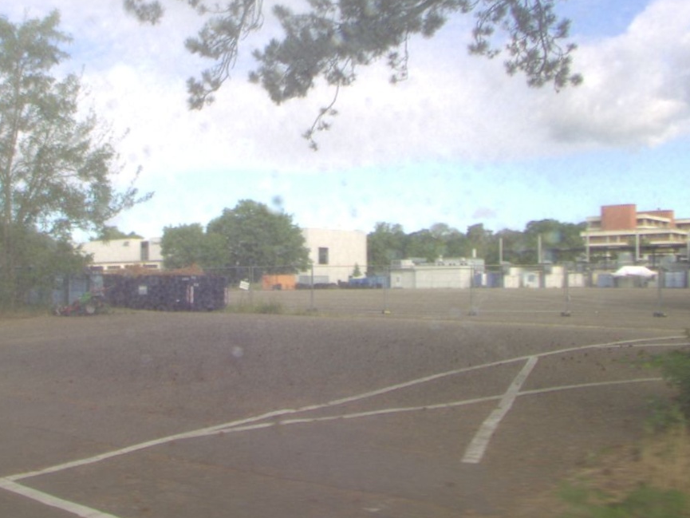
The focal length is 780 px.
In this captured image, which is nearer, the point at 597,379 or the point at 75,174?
the point at 597,379

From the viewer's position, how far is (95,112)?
27.2m

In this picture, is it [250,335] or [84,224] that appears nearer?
[250,335]

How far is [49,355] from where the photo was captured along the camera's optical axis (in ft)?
44.1

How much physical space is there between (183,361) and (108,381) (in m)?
1.90

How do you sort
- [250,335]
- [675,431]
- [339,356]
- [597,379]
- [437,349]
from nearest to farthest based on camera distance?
[675,431] < [597,379] < [339,356] < [437,349] < [250,335]

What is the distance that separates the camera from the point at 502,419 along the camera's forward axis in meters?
7.92

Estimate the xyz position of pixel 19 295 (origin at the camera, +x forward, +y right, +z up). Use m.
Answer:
(24.90, -10.89, -1.17)

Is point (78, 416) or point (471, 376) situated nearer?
point (78, 416)

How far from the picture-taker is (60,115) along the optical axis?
25.0 m

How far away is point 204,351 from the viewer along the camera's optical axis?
45.2 feet

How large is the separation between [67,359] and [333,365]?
4.61 metres

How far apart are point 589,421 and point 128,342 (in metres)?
9.98

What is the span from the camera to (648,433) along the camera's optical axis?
6.90 meters

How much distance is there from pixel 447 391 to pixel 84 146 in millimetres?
18414

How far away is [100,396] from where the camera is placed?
9.28 metres

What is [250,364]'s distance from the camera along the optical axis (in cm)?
1204

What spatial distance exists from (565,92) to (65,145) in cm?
1682

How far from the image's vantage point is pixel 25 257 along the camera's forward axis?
2440 centimetres

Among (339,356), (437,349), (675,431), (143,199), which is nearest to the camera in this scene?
(675,431)

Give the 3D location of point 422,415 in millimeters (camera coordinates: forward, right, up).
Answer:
(8218, 754, -1535)

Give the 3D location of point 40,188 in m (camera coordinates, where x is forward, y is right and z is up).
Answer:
(25.53, -10.38, 2.33)

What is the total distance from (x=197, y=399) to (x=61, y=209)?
1944cm
